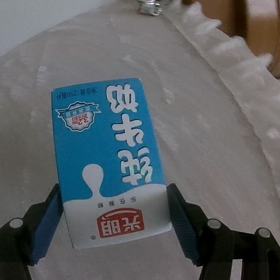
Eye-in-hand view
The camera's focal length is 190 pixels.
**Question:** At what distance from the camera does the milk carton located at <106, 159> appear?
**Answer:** 10.8cm.

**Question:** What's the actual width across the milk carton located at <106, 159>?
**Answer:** 6.2cm.

